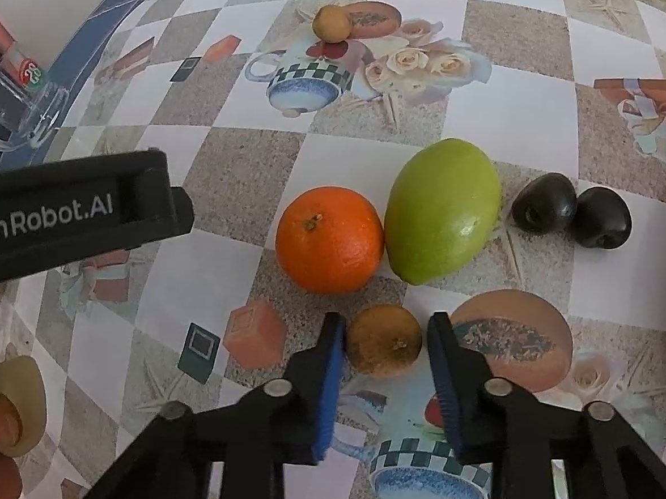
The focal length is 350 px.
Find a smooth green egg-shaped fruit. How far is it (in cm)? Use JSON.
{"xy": [445, 195], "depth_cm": 11.0}
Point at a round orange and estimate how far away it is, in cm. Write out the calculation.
Pixel: (329, 241)
Edge pixels: (275, 240), (384, 240)
Size in the image = 384 - 275 = 109 px
True size ≈ 3.8 cm
Distance = focal length · true size / size in the image = 350 · 3.8 / 109 = 12.2 cm
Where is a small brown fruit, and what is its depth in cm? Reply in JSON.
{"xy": [332, 26], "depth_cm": 17.2}
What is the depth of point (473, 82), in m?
0.162
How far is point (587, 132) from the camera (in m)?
0.144
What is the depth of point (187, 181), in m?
0.171
